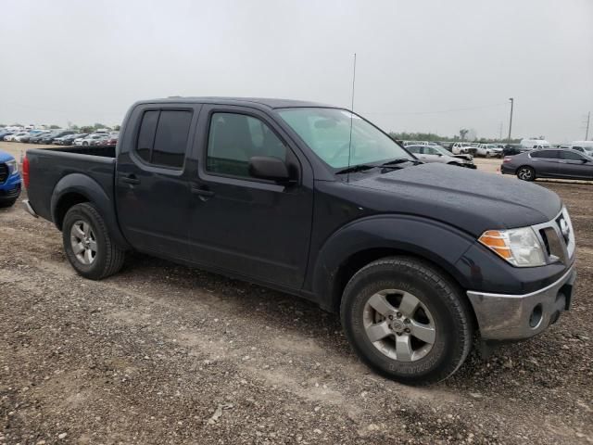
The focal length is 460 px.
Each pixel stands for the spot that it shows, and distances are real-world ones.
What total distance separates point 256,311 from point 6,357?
1824mm

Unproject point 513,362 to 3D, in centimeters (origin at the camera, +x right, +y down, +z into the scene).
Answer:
(149, 96, 316)

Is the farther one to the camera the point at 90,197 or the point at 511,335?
the point at 90,197

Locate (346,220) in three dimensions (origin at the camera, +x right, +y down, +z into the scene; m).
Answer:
(0.32, -0.02, 2.98)

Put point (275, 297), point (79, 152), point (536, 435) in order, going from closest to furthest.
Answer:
1. point (536, 435)
2. point (275, 297)
3. point (79, 152)

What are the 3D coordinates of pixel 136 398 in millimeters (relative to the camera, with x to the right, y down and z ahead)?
(-944, 1038, 2719)

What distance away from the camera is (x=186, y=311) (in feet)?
12.8

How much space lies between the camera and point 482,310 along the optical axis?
2.54 metres

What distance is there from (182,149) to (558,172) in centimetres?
1622

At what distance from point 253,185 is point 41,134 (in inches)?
2373

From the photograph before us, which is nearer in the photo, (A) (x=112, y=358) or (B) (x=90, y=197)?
(A) (x=112, y=358)

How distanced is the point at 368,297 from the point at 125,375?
1.63m

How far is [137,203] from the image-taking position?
4055 mm

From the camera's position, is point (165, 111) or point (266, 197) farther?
point (165, 111)

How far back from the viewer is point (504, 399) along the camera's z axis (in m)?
2.77

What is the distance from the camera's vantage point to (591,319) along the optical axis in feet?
12.4

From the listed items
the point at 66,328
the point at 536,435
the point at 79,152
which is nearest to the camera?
the point at 536,435

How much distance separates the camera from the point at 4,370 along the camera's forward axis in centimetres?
296

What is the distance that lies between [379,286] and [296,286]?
700mm

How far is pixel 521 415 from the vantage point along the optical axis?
2.61 m

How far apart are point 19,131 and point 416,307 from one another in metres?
75.5

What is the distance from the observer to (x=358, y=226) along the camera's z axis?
2.90 meters

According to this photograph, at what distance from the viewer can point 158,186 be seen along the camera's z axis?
386cm
